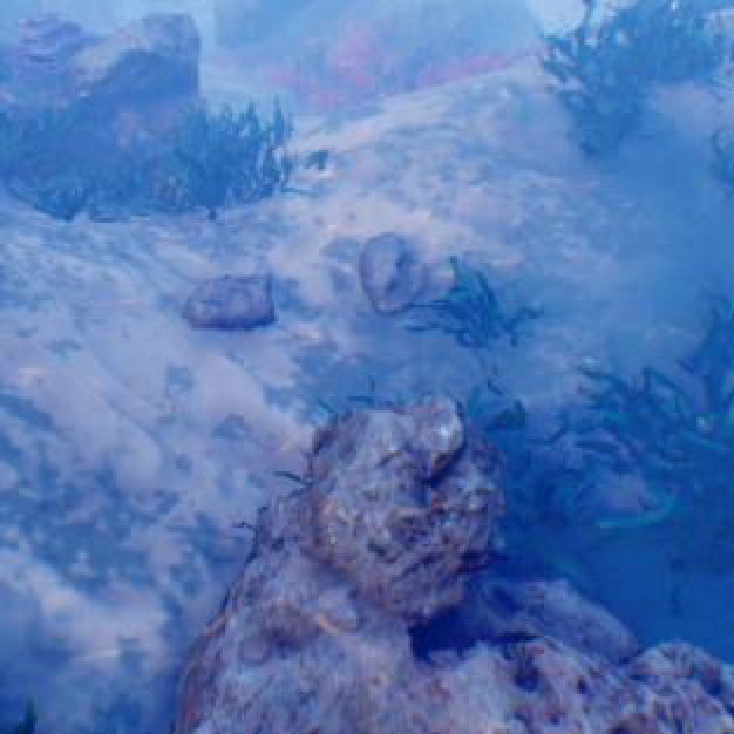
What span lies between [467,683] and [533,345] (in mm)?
4980

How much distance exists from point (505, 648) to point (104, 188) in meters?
8.80

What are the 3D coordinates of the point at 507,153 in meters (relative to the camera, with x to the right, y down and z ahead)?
(1.97, -3.08, 10.76)

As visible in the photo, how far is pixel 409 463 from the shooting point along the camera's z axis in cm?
504

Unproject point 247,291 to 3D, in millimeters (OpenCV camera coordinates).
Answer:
(-1478, -940, 9048)

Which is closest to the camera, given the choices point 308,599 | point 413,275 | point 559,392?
point 308,599

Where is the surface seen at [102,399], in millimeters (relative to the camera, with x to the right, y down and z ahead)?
(-2558, 302, 7083)

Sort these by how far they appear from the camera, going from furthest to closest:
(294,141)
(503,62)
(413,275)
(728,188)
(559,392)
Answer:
(503,62) → (294,141) → (728,188) → (413,275) → (559,392)

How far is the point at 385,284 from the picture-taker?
30.7ft

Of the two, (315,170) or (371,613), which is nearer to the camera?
(371,613)

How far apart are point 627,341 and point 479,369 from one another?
174 cm

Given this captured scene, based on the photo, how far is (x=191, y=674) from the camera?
5.03 meters

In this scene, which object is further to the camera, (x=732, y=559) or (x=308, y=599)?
(x=732, y=559)

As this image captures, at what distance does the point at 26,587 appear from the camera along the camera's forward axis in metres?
5.55

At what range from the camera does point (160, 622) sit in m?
5.82

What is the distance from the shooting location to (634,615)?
6.94 m

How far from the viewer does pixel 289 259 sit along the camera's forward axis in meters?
10.1

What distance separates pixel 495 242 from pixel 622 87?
3.49m

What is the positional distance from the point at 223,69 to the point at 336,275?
1160 centimetres

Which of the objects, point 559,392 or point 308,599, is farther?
point 559,392

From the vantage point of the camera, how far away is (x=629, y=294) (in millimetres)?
9704

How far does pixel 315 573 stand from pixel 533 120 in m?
8.33

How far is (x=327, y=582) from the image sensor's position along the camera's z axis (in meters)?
5.07
